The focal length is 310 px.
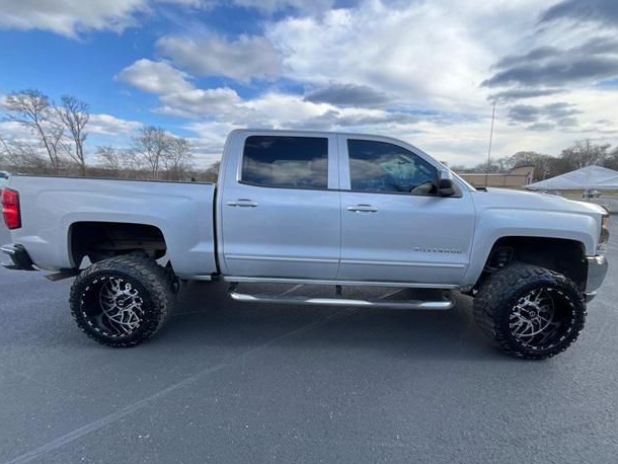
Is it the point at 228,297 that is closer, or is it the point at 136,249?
the point at 136,249

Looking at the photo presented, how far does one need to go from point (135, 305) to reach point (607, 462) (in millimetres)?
3800

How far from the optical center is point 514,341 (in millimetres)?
2888

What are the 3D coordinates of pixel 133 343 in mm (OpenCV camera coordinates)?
(-1724, 1099, 3064)

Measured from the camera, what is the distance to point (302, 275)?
3177 millimetres

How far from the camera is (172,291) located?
328cm

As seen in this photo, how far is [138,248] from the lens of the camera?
3.60m

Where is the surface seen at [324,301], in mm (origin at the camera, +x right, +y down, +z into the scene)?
(156, 683, 3052)

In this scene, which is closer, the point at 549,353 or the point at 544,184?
the point at 549,353

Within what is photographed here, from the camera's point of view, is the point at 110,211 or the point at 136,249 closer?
the point at 110,211

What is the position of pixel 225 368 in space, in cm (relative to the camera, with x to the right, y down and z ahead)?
(-74, 121, 275)

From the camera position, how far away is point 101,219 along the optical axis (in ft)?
9.97

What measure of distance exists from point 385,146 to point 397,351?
81.8 inches

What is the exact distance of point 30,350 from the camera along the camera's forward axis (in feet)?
9.86

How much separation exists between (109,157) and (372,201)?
36.8 m

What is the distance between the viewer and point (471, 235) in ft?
9.87

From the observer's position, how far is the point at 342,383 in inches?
101

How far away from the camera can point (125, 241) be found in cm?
360

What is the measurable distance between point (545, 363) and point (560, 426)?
2.87ft

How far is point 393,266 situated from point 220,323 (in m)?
2.06

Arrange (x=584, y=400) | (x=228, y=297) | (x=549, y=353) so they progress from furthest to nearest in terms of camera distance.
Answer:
1. (x=228, y=297)
2. (x=549, y=353)
3. (x=584, y=400)

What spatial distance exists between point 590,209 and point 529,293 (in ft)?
3.56

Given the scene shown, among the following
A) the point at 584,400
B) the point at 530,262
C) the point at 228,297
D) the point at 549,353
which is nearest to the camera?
the point at 584,400
